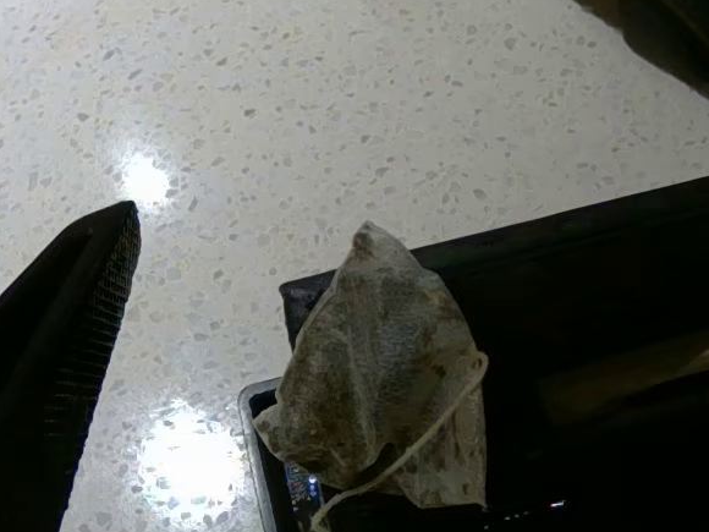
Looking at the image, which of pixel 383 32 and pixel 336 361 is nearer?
pixel 336 361

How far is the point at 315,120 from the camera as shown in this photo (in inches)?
10.67

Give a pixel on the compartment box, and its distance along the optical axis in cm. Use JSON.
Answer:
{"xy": [686, 220], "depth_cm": 15.1}

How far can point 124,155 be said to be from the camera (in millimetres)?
269

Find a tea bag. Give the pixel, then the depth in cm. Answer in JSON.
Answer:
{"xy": [379, 373], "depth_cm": 12.8}

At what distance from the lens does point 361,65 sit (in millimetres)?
280

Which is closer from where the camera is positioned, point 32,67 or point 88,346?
point 88,346

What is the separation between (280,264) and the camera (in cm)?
24.8

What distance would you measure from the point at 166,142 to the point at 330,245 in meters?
0.07

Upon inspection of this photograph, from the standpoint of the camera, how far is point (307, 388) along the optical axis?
0.13 meters

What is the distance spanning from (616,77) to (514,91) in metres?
0.04

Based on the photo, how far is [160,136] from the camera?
0.27 m

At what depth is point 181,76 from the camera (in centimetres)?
28.2

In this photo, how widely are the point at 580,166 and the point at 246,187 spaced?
111 mm

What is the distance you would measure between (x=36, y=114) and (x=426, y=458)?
214 mm

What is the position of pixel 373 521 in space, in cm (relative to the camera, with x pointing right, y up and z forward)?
(0.3, -4.3, 13.3)

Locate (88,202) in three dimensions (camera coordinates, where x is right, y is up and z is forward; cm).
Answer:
(-9.0, 2.1, 26.2)

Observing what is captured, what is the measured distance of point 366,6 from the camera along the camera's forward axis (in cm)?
29.1

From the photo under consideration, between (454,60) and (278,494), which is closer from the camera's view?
(278,494)
